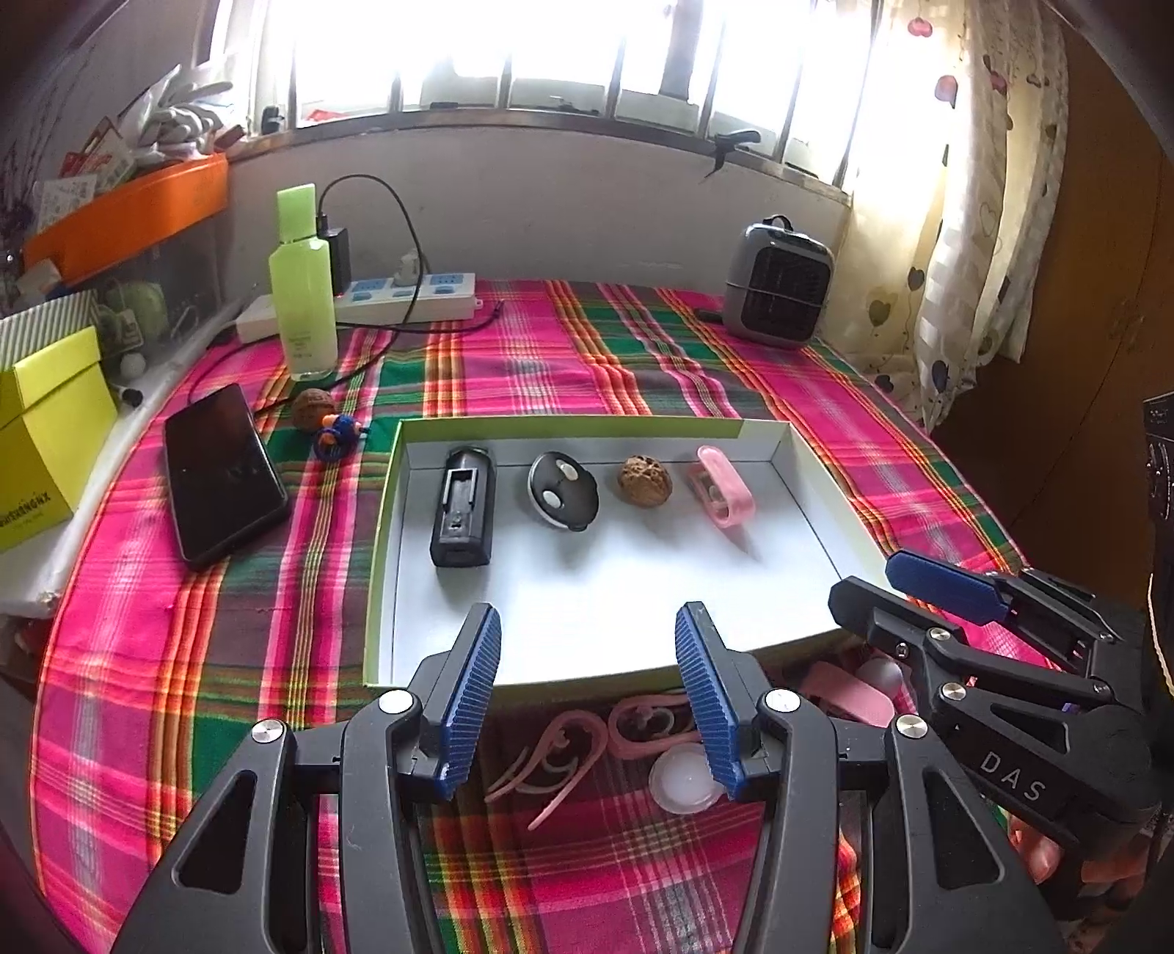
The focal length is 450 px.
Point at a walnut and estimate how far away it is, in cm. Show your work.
Pixel: (644, 481)
Edge pixels: (619, 473), (672, 491)
Size in pixels = sqrt((672 - 619)^2 + (491 - 473)^2) = 56 px
Actual size: about 3.0 cm
Depth = focal length * actual size / size in pixels = 450 * 3.0 / 56 = 24.1 cm
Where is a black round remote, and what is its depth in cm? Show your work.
Pixel: (562, 490)
Edge pixels: (532, 465), (594, 518)
Size in pixels = sqrt((594 - 532)^2 + (518 - 465)^2) = 82 px
Actual size: about 4.1 cm
Depth = focal length * actual size / size in pixels = 450 * 4.1 / 82 = 22.5 cm
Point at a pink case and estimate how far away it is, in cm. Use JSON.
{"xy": [723, 496], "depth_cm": 23.6}
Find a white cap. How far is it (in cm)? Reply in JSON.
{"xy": [683, 786], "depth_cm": 13.2}
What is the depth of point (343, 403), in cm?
28.4
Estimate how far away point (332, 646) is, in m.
0.17
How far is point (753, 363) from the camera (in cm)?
41.9
